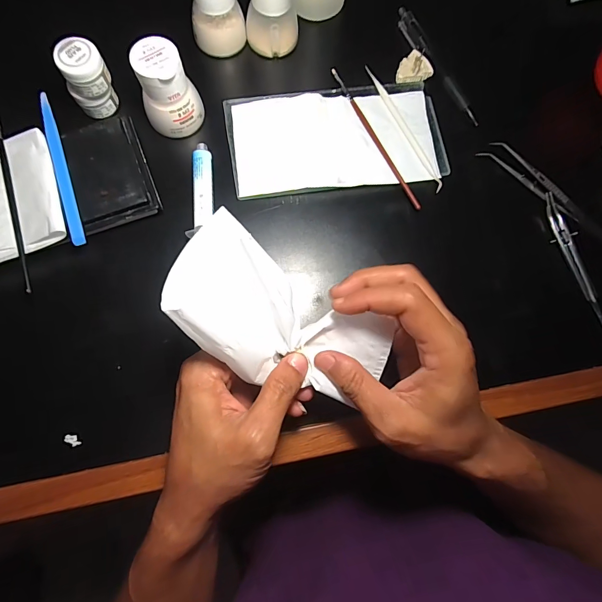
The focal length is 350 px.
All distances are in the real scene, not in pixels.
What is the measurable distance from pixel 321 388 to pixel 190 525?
0.364 ft

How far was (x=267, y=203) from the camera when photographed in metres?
0.313

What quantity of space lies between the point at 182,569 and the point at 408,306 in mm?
215

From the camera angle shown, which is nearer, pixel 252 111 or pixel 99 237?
pixel 99 237

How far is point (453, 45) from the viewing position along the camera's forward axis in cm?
59.7

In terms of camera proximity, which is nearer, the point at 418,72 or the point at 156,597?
the point at 156,597

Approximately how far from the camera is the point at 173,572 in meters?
0.211

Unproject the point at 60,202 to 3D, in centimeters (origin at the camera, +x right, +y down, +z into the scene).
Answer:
(-19.2, -7.8, 27.5)

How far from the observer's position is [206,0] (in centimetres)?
29.4

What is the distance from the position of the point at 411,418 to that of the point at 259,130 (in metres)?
0.274

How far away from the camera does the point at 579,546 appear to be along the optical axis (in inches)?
10.62

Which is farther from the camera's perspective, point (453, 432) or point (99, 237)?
point (99, 237)

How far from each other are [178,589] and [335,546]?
14.7cm

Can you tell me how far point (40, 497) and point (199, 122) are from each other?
333 mm

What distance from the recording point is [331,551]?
30.7cm

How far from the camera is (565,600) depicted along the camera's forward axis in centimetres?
20.8

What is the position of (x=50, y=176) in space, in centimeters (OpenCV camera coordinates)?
(-20.2, -10.0, 27.8)

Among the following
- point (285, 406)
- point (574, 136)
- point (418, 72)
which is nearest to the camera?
point (285, 406)

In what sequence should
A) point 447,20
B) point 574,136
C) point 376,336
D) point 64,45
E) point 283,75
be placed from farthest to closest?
point 447,20
point 574,136
point 283,75
point 64,45
point 376,336

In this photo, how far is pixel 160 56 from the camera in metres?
0.265

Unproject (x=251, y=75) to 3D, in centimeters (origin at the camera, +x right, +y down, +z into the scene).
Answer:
(-5.5, -24.8, 37.9)

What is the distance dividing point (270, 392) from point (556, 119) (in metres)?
0.514

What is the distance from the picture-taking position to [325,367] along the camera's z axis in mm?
229
